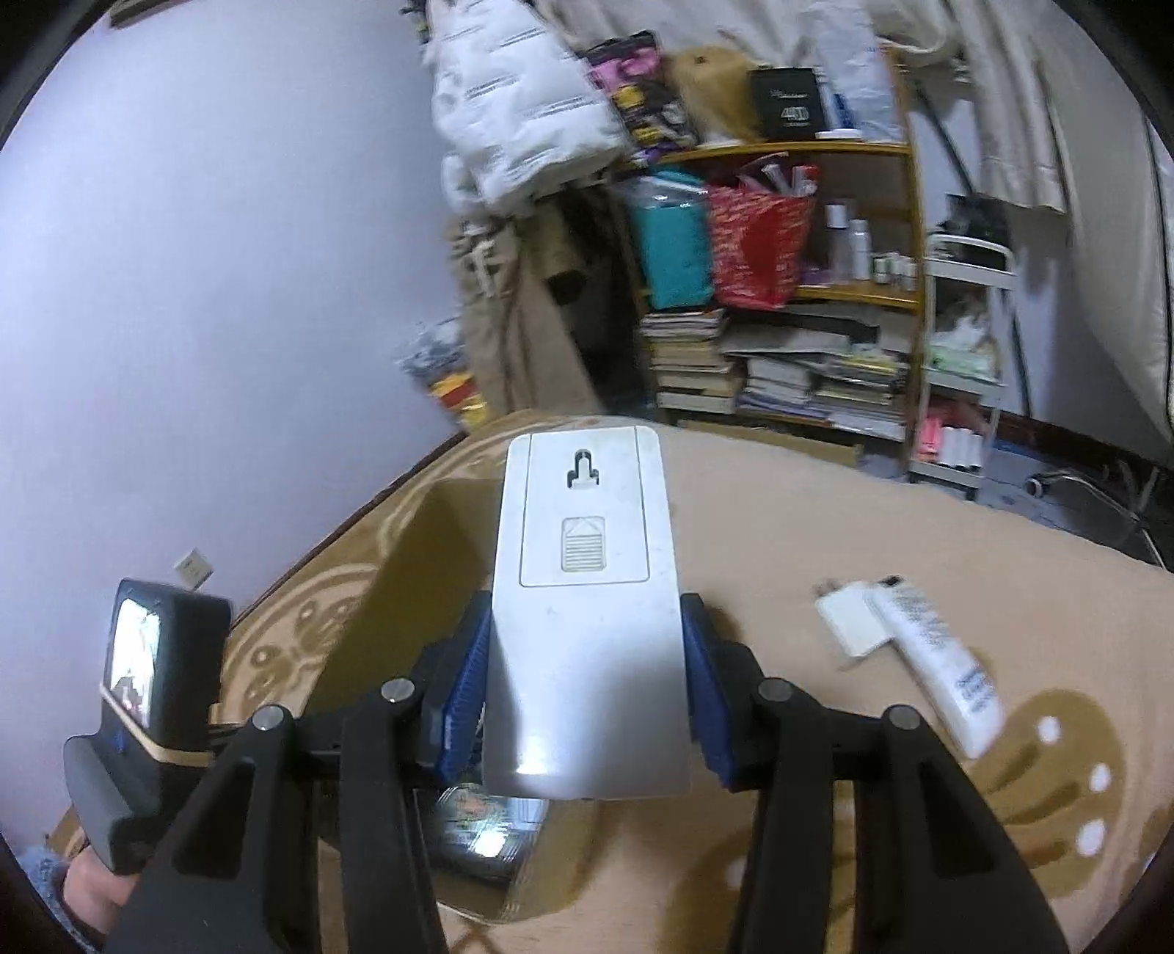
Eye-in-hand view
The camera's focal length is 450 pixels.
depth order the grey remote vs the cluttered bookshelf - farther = The cluttered bookshelf.
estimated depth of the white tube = 0.198 m.
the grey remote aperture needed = 0.046 m.
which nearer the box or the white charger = The white charger.
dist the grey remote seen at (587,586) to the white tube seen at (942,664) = 0.252 m.
